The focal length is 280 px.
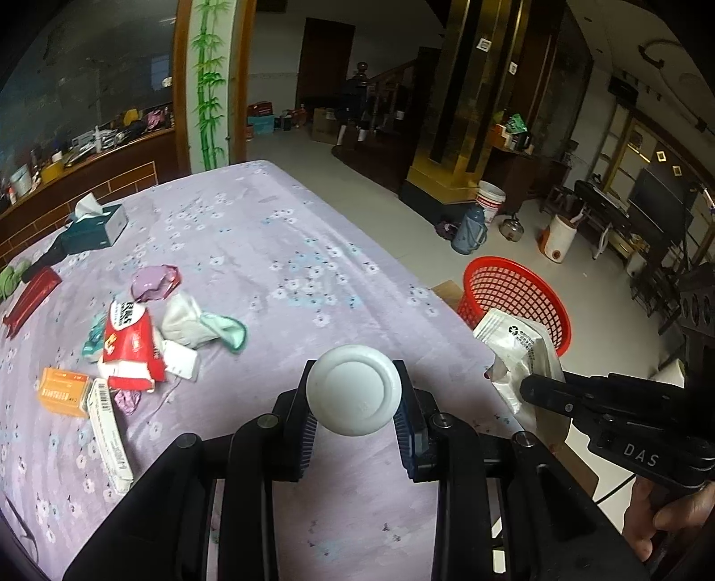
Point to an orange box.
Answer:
(62,391)

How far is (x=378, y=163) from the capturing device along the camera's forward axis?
2.62 metres

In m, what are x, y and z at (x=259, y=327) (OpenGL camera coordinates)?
(-0.114, -0.035, -0.309)

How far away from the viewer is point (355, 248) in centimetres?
42.7

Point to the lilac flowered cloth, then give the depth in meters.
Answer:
(277, 250), 0.415 meters

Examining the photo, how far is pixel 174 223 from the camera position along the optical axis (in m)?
0.44

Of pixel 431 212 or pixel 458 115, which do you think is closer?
pixel 458 115

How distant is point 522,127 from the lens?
160.4cm

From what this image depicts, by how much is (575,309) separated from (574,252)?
1223 mm

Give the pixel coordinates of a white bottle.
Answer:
(353, 390)

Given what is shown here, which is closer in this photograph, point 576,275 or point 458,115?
point 458,115

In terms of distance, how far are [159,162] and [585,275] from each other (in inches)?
136.85

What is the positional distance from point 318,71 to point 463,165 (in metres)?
3.64

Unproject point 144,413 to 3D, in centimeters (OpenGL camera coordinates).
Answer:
(-22.2, -12.2, -20.5)

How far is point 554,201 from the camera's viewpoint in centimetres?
302.4

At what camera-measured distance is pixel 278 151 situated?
292.2 cm

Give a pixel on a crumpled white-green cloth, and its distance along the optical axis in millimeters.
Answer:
[201, 323], 234 millimeters

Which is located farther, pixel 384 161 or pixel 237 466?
pixel 384 161

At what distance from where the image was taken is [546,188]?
129.67 inches

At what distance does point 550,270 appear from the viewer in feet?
6.59

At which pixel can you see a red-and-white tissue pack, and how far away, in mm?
[130, 351], 193 mm

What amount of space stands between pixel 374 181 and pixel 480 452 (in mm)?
2771
